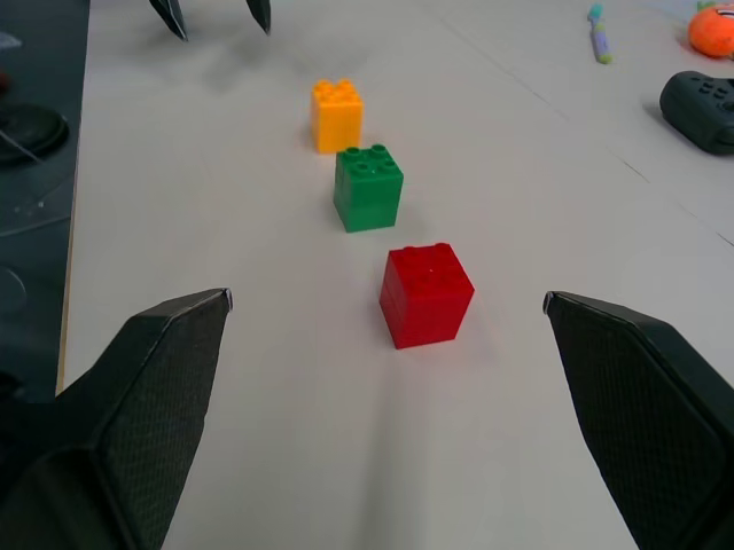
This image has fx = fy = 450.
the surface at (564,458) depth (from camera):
85 millimetres.
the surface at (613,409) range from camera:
70 millimetres.
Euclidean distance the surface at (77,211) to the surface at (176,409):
152 millimetres.
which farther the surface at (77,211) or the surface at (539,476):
The surface at (77,211).
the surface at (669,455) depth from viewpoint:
58 millimetres.
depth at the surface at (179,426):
67 millimetres.
